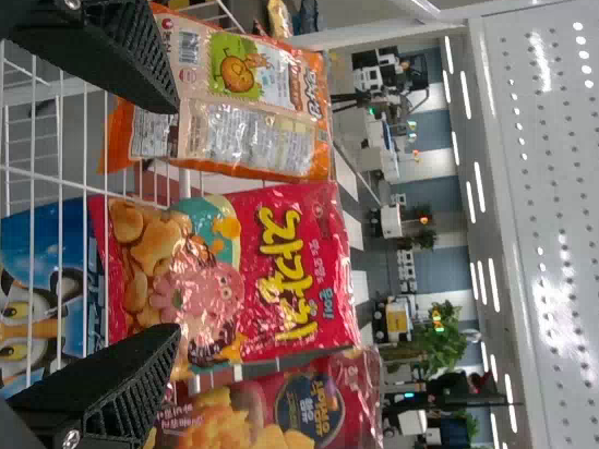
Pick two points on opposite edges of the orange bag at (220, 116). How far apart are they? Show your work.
Real size ≈ 13.4 cm
Edges: (218, 171), (225, 32)
Size in pixels = √((225 - 218)² + (171 - 32)²) = 139 px
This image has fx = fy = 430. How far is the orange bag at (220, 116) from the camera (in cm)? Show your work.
Depth = focal length · real size / size in pixels = 430 · 13.4 / 139 = 41.5 cm
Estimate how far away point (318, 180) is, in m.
0.47
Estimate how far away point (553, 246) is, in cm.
41.5
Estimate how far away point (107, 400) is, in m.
0.11
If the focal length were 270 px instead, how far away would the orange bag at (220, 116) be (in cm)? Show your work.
Depth = focal length · real size / size in pixels = 270 · 13.4 / 139 = 26.0 cm
